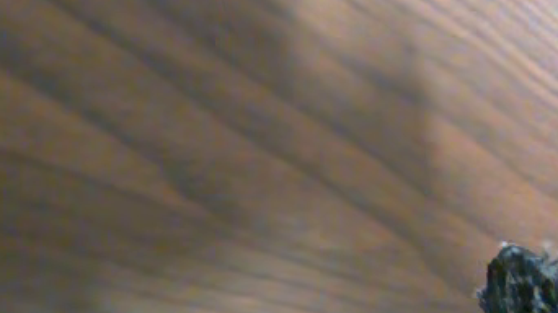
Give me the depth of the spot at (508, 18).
19.1 centimetres
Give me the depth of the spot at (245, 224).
13.2 centimetres
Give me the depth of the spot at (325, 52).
14.5 centimetres
